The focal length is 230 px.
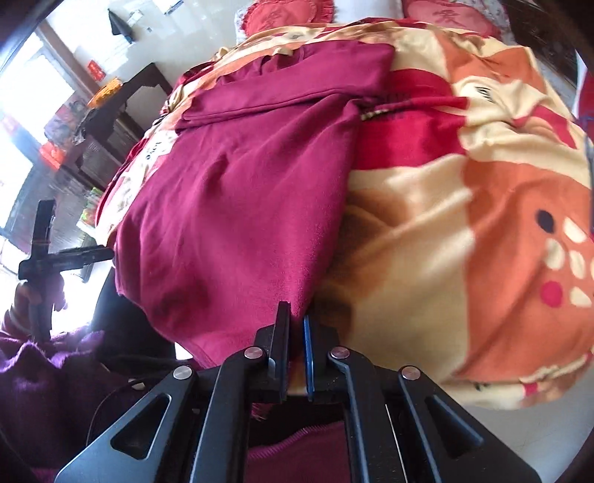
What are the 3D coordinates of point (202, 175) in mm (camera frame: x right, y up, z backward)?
(-119, 92, -257)

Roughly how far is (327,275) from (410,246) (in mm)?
58

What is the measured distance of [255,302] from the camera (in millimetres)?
164

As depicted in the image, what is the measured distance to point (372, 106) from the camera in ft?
0.713

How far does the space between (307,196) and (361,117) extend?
0.135m

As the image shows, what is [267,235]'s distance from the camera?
182 millimetres

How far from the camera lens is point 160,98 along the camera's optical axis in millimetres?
1459

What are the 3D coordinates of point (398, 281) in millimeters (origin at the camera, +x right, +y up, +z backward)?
(62, -19, -131)

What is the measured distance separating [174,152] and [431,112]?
396mm

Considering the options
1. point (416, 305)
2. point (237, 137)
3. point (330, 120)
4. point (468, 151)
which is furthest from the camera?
point (237, 137)

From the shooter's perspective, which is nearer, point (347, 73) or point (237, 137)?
point (347, 73)

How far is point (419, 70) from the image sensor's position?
21.9cm

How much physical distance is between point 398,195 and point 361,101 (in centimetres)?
14.3

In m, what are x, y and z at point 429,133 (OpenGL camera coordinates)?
(0.130, 0.115, -0.178)

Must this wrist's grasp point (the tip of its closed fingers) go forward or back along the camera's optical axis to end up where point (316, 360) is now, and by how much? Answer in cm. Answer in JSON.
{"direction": "back", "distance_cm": 5.1}

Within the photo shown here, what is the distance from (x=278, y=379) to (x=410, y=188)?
0.158m

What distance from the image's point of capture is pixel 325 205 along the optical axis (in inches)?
6.06

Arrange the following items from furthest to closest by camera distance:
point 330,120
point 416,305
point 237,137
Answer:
point 237,137
point 330,120
point 416,305

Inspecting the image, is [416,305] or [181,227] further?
[181,227]

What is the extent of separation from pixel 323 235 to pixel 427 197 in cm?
9.0

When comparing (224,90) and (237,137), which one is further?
(224,90)

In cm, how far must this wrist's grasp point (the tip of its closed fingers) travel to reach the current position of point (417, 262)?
8.0

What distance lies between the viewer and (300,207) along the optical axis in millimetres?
168

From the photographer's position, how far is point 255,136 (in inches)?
10.53

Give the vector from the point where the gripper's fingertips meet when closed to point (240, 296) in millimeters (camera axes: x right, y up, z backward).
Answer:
(-47, 0, -44)

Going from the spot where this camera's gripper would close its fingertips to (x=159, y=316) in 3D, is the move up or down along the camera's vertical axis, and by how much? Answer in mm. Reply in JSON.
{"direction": "down", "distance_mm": 33}

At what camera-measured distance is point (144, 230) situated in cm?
26.9
